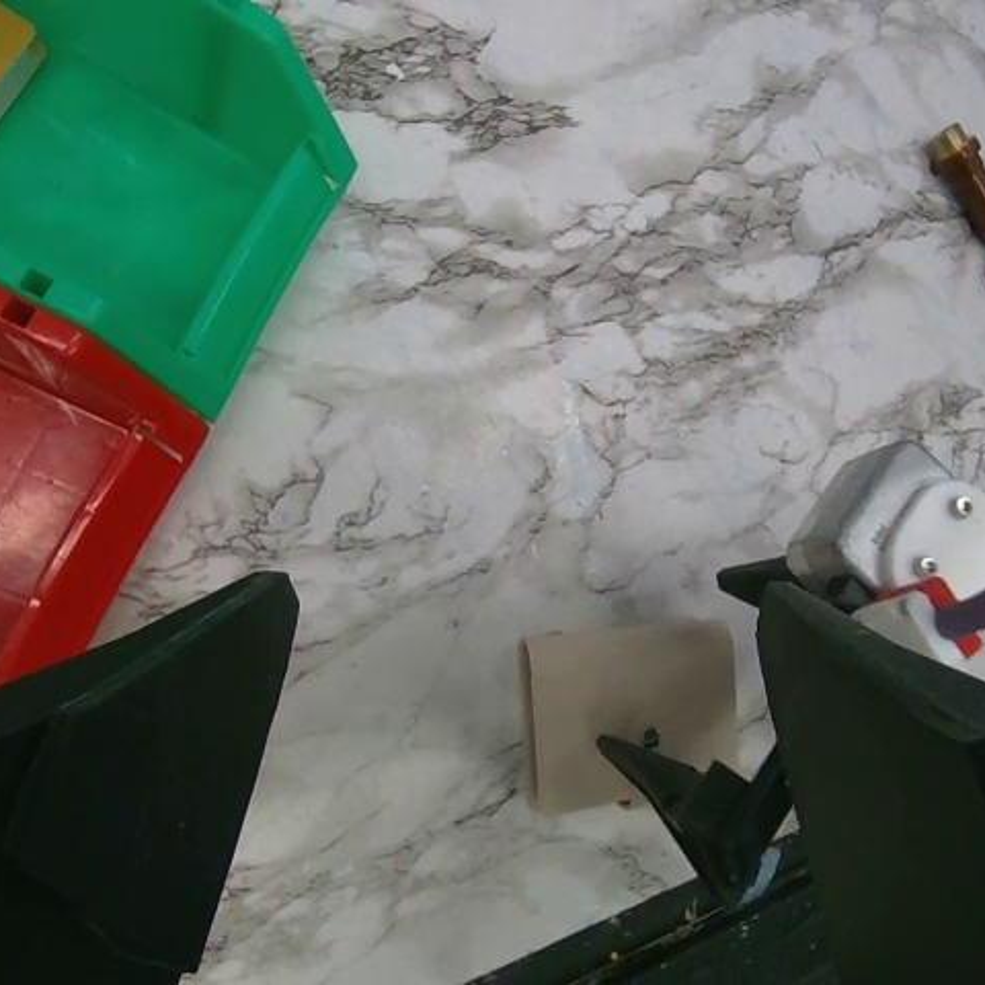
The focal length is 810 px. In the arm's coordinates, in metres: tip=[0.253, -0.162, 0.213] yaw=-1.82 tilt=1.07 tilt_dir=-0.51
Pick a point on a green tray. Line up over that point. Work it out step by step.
Green tray: at (156, 183)
Where the gripper would land: (327, 609)
Error right in the picture ≈ -0.073 m
Error up in the picture ≈ 0.164 m
Picture right, in the arm's axes = (cos(yaw), sin(yaw)) = (cos(-1.82), sin(-1.82)) = (-0.247, -0.969)
Picture up, in the arm's axes = (-sin(yaw), cos(yaw)) = (0.969, -0.247)
Move = error right × picture right + error up × picture up = -0.073 × (-0.247, -0.969) + 0.164 × (0.969, -0.247) = (0.177, 0.030) m
Target = tip + move = (0.253, -0.162) + (0.177, 0.030) = (0.430, -0.132) m
Distance to move = √(0.177² + 0.030²) = 0.180 m
Lined up to begin with (within 0.02 m)? 0.180 ≥ 0.02, so no
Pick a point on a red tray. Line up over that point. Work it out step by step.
Red tray: at (42, 456)
Where the gripper would land: (327, 609)
Error right in the picture ≈ -0.104 m
Error up in the picture ≈ 0.055 m
Picture right, in the arm's axes = (cos(yaw), sin(yaw)) = (cos(-1.82), sin(-1.82)) = (-0.247, -0.969)
Picture up, in the arm's axes = (-sin(yaw), cos(yaw)) = (0.969, -0.247)
Move = error right × picture right + error up × picture up = -0.104 × (-0.247, -0.969) + 0.055 × (0.969, -0.247) = (0.079, 0.087) m
Target = tip + move = (0.253, -0.162) + (0.079, 0.087) = (0.332, -0.075) m
Distance to move = √(0.079² + 0.087²) = 0.118 m
Lined up to begin with (within 0.02 m)? 0.118 ≥ 0.02, so no
